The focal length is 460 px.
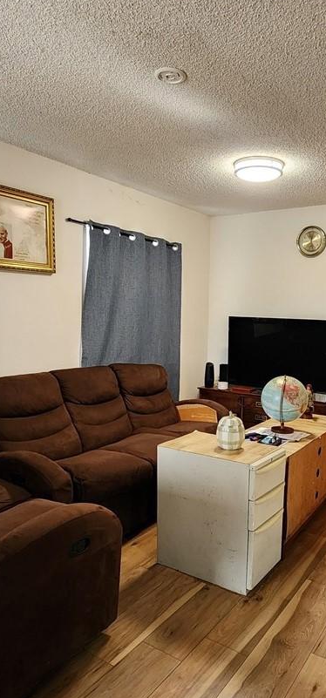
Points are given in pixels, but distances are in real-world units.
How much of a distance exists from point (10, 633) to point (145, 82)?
7.47ft

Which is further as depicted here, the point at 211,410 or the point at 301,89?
the point at 211,410

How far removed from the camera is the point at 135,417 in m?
3.66

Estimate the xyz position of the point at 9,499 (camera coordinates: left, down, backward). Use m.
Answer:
(0.71, 0.71, -2.19)

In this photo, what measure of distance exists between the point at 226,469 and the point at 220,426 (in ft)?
0.73

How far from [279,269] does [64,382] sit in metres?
2.52

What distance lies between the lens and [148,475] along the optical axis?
9.36 feet

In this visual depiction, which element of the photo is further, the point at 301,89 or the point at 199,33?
the point at 301,89

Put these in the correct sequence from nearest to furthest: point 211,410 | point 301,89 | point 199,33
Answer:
point 199,33, point 301,89, point 211,410

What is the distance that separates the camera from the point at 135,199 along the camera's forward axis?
4.15 metres

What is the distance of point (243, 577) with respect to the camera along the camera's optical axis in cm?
213

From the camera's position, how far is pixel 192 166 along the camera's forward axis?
133 inches

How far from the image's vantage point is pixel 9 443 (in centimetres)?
279

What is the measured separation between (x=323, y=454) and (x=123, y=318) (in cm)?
203

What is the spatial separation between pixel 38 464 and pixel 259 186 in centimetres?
273

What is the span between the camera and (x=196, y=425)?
3752mm

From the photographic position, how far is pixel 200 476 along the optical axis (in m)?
2.22

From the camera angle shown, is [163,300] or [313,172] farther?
[163,300]

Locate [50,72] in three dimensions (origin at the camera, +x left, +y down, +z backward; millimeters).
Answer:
(489, -1213, -2174)

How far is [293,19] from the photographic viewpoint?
1657 mm

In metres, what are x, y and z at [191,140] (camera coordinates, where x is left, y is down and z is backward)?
(-0.18, -1.25, -2.88)

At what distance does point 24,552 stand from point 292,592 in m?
1.38

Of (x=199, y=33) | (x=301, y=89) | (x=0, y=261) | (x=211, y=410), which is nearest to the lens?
(x=199, y=33)
